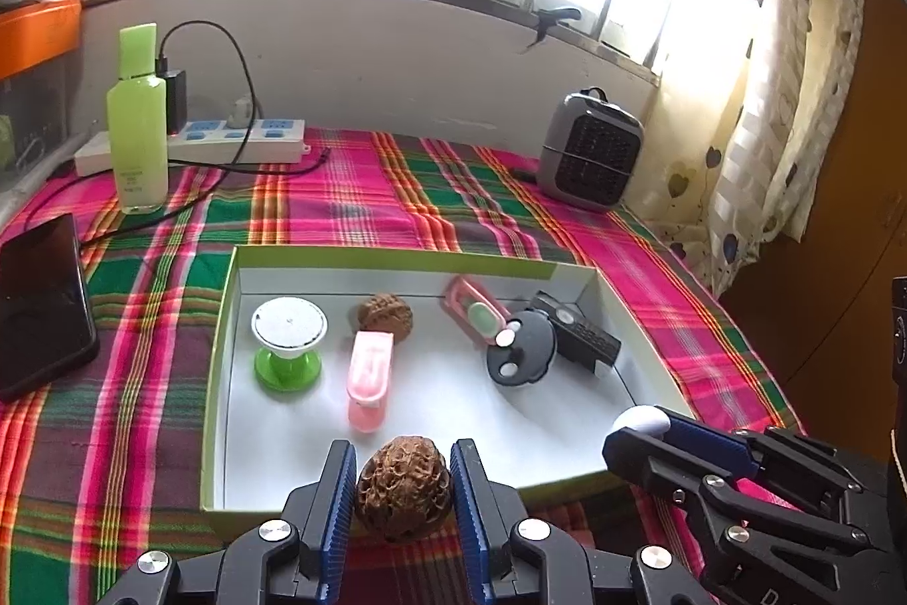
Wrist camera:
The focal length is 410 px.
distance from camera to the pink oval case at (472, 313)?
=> 23.1 cm
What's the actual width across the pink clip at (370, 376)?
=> 1.8 cm
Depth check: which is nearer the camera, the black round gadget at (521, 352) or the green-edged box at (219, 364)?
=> the green-edged box
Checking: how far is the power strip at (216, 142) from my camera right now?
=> 32.9 cm
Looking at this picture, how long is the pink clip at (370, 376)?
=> 4.8 cm
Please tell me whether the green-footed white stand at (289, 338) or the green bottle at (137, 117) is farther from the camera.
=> the green bottle
